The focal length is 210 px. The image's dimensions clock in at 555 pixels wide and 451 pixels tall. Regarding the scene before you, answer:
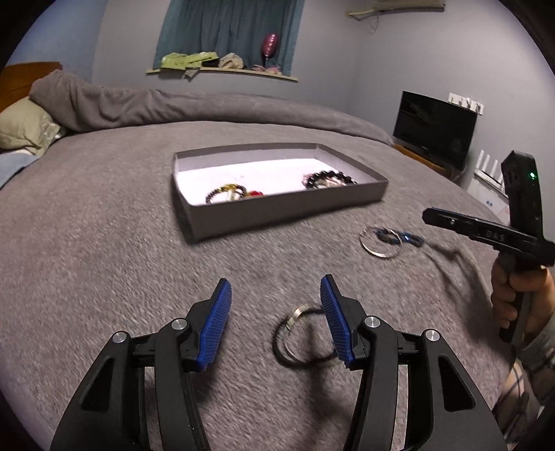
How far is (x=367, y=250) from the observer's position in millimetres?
201

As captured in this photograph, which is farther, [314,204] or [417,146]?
[417,146]

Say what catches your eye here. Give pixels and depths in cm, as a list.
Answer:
- grey tray [278, 212]: 21.8 cm
- grey bedspread [104, 243]: 16.2 cm

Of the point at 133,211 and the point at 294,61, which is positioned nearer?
the point at 133,211

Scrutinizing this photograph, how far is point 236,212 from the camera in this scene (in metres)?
0.19

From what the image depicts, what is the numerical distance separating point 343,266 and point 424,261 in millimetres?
102

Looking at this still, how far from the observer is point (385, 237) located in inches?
8.50

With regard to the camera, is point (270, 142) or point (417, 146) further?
point (417, 146)

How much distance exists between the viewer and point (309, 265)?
0.602 feet

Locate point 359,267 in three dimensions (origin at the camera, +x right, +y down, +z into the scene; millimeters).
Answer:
(75, 35, 184)

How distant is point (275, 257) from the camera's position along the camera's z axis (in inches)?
7.37

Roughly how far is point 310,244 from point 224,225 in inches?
3.32

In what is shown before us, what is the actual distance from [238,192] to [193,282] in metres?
0.14

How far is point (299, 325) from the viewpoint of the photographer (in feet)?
0.44

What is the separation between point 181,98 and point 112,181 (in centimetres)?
63.4

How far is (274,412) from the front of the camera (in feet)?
0.29

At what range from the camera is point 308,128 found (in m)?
0.81

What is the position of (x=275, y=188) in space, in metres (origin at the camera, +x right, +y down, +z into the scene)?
(-0.002, -0.056, 0.297)
